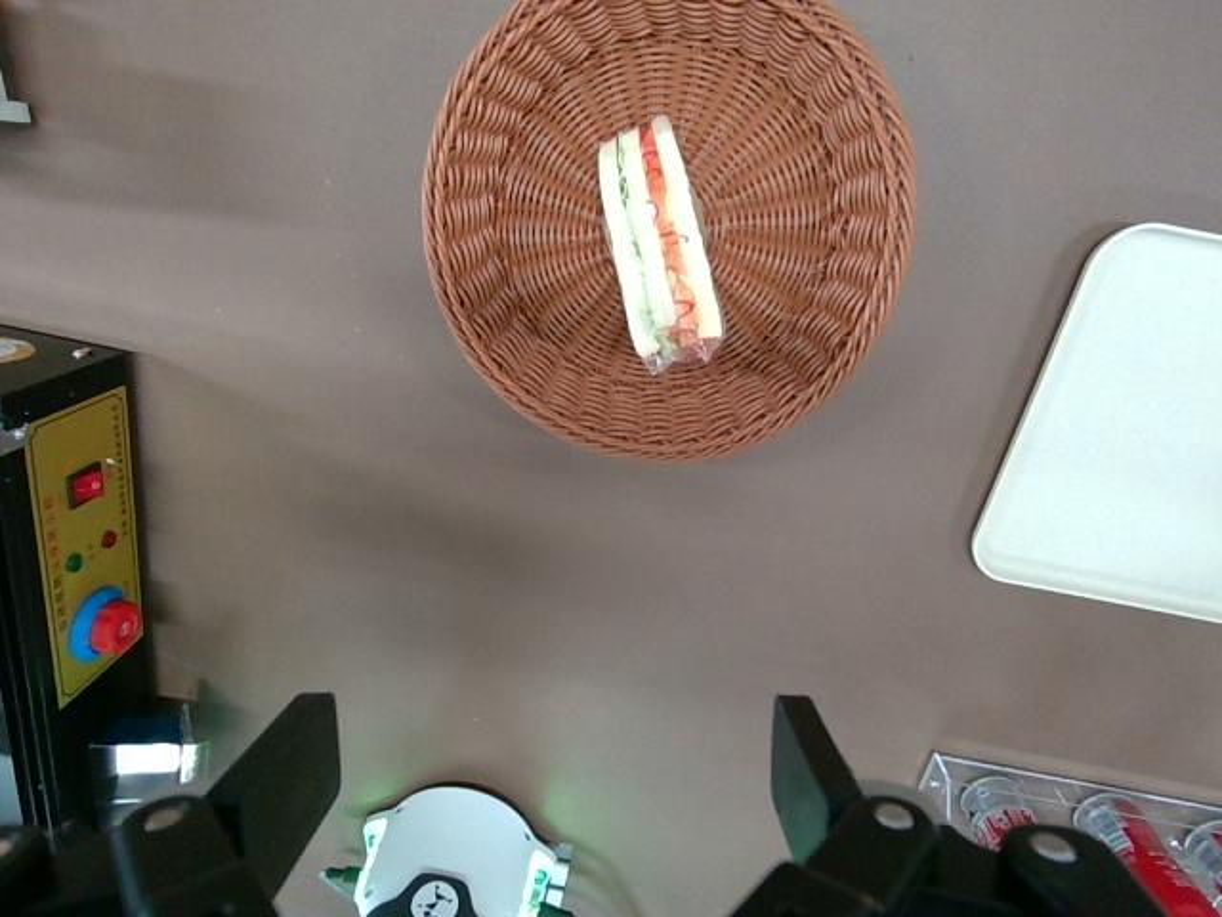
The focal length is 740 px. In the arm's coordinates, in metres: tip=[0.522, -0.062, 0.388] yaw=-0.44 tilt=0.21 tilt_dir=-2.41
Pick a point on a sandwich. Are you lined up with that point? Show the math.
Sandwich: at (663, 247)
Spot straight below the gripper: (641, 347)
Gap right in the picture ~ 0.017 m
Gap up in the picture ~ 0.075 m
Picture right, in the arm's axes = (cos(yaw), sin(yaw)) = (cos(-0.44), sin(-0.44)) = (0.905, -0.426)
Picture up, in the arm's axes = (-sin(yaw), cos(yaw)) = (0.426, 0.905)
Move = gap right * picture right + gap up * picture up = 0.017 * (0.905, -0.426) + 0.075 * (0.426, 0.905) = (0.047, 0.061) m
New position = tip + move = (0.522, -0.062) + (0.047, 0.061) = (0.569, -0.001) m
Distance to move = sqrt(0.047**2 + 0.061**2) = 0.077 m
Lined up (within 0.02 m)? 0.077 >= 0.02, so no
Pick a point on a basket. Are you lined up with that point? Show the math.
Basket: at (514, 363)
Spot straight below the gripper: (641, 347)
Gap right in the picture ~ -0.084 m
Gap up in the picture ~ -0.005 m
Picture right, in the arm's axes = (cos(yaw), sin(yaw)) = (cos(-0.44), sin(-0.44)) = (0.905, -0.426)
Picture up, in the arm's axes = (-sin(yaw), cos(yaw)) = (0.426, 0.905)
Move = gap right * picture right + gap up * picture up = -0.084 * (0.905, -0.426) + (-0.005) * (0.426, 0.905) = (-0.078, 0.031) m
New position = tip + move = (0.522, -0.062) + (-0.078, 0.031) = (0.444, -0.031) m
Distance to move = sqrt((-0.078)**2 + 0.031**2) = 0.084 m
Lined up (within 0.02 m)? 0.084 >= 0.02, so no
